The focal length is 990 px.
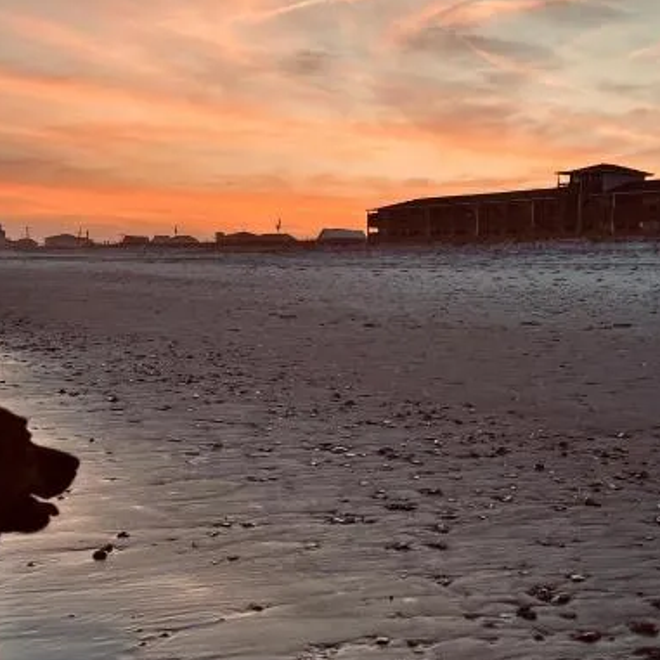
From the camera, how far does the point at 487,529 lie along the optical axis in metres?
6.91

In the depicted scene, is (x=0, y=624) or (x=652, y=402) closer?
(x=0, y=624)

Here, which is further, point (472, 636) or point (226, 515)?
point (226, 515)

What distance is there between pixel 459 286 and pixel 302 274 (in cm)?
1662

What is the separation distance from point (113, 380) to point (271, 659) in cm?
1030

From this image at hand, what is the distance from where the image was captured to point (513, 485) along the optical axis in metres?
8.07

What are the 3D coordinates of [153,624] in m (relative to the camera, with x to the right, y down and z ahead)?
(-0.94, 1.57, 5.31)

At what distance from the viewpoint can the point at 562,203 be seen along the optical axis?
7729 cm

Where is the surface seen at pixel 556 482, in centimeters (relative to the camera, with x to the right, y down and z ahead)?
(188, 126, 816)

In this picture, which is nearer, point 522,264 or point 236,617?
point 236,617

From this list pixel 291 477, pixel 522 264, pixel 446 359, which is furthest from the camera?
pixel 522 264

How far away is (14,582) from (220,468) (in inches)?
119

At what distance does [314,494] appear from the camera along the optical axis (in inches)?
313

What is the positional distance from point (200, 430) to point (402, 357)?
5937 millimetres

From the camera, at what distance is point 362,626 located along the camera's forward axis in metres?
5.21

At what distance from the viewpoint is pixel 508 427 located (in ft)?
34.4

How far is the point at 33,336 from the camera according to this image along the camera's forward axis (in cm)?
2204

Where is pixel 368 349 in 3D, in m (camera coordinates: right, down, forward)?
(0.67, 0.33, 17.27)

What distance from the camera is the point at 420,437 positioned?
33.0ft

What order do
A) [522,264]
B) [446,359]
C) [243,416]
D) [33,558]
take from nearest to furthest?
[33,558], [243,416], [446,359], [522,264]

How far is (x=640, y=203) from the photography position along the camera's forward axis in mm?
71658

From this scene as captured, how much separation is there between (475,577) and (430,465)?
2.93 m

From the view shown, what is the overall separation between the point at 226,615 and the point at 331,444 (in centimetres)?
449
